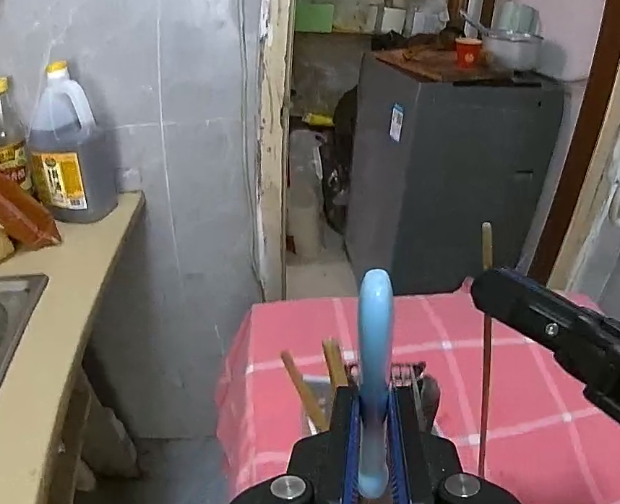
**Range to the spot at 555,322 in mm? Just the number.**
142

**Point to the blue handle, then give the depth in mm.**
374,340, 110 millimetres

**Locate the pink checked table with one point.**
523,419

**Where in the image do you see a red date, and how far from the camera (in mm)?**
not found

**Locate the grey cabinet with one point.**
451,173

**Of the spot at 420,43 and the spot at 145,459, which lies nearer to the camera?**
spot at 145,459

